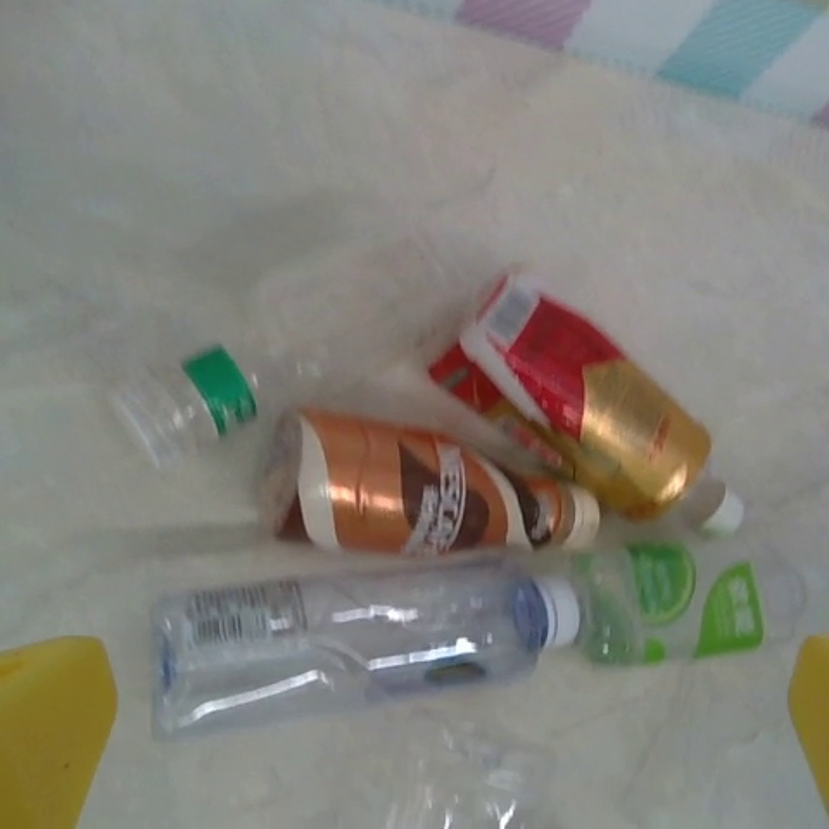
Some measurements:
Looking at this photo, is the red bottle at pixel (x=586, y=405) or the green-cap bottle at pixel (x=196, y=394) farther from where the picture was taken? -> The red bottle
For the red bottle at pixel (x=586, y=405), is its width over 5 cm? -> Yes
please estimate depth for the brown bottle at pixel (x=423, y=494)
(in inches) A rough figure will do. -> 11 in
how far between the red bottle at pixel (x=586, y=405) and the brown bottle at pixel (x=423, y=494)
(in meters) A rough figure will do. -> 0.09 m
